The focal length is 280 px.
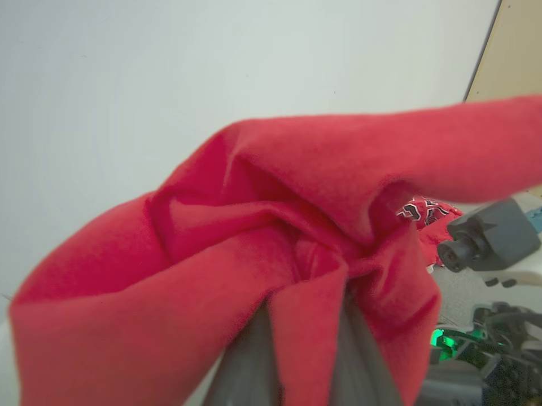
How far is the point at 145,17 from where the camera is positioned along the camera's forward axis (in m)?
0.479

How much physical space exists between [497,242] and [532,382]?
5.8 cm

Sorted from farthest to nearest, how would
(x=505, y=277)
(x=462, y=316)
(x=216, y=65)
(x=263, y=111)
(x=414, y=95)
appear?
(x=414, y=95)
(x=263, y=111)
(x=216, y=65)
(x=462, y=316)
(x=505, y=277)

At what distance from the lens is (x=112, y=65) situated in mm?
482

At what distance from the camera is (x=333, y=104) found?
2.775 ft

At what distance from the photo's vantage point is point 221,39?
56.7 cm

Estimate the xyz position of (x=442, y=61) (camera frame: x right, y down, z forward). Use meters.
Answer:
(0.796, -0.663, 1.168)

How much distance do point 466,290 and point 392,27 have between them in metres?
0.881

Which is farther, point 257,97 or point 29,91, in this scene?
point 257,97

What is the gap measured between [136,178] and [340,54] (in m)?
0.637

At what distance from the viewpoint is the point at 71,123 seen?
1.589ft

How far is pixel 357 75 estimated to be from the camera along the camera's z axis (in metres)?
0.863

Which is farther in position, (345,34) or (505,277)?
(345,34)

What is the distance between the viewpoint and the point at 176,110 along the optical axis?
579mm

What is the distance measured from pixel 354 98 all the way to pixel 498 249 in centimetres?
88.7

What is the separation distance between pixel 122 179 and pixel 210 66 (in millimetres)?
288

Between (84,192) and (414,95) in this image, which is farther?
(414,95)

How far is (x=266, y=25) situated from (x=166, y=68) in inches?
9.77

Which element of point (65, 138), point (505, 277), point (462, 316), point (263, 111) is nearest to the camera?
point (505, 277)

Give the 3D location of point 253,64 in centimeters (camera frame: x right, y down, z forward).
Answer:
(-4.0, -32.0, 63.2)

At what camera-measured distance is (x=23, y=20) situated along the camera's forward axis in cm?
39.5

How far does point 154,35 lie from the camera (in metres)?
0.499

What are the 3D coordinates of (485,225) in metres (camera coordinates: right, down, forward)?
(0.103, 0.011, 0.121)
